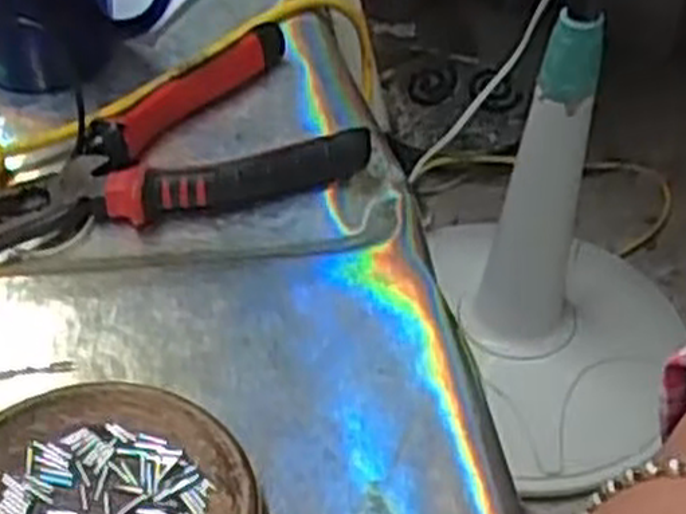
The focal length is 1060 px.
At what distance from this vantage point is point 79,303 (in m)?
0.46

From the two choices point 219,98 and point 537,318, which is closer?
point 219,98

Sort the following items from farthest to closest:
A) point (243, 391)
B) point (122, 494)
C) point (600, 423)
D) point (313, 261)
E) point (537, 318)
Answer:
point (537, 318) → point (600, 423) → point (313, 261) → point (243, 391) → point (122, 494)

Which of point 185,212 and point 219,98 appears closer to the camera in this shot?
point 185,212

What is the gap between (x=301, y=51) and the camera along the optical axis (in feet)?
2.04

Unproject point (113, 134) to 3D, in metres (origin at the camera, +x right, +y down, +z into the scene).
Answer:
(-0.114, -0.060, 0.530)

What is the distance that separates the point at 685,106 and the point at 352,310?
1050 mm

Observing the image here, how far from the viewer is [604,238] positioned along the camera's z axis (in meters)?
1.30

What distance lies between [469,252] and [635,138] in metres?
0.27

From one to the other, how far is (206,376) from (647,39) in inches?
45.83

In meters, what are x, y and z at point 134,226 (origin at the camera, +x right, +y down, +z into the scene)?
(-0.101, -0.015, 0.512)

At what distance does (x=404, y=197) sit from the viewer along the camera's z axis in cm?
53.9

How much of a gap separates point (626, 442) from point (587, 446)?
0.04 metres

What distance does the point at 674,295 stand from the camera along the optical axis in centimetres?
120.1

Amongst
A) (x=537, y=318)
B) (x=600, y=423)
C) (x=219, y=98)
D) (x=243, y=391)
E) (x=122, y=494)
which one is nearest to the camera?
(x=122, y=494)

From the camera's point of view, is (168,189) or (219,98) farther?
(219,98)

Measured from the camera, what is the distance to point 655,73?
142.2 centimetres

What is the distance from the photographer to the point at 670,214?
4.264ft

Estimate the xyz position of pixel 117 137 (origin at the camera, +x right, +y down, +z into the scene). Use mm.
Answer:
(-113, -59, 532)

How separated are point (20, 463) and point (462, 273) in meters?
0.93

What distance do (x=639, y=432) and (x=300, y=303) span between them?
675 millimetres

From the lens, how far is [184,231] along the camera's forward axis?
1.684 feet

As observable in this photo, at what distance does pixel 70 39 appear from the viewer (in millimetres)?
579
